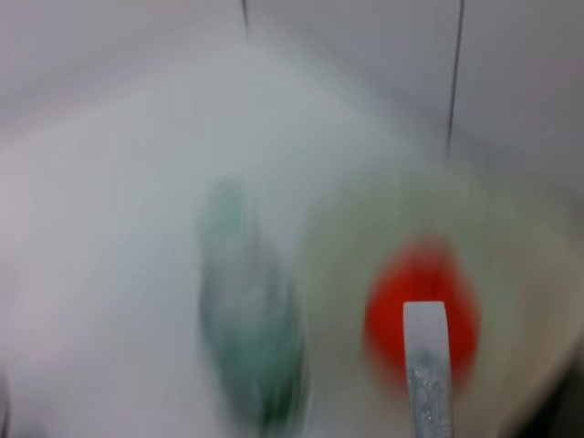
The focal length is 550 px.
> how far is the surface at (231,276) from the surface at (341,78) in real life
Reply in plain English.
Straight-line distance, the surface at (341,78) to the surface at (231,276): 28.6 cm.
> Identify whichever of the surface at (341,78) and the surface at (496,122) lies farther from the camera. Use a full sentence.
Out of the surface at (341,78) and the surface at (496,122), the one further from the camera is the surface at (341,78).
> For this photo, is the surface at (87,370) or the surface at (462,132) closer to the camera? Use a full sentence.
Between the surface at (87,370) and the surface at (462,132), the one more in the foreground is the surface at (87,370).
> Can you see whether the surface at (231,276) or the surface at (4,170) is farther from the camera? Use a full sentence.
Checking the surface at (231,276) against the surface at (4,170), the farther from the camera turns out to be the surface at (4,170).
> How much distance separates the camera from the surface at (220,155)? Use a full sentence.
The distance between the lens and the surface at (220,155) is 57.1 cm.
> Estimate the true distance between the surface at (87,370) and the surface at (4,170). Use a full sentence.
A straight line from the surface at (87,370) to the surface at (4,170) would be 28.2 cm long.
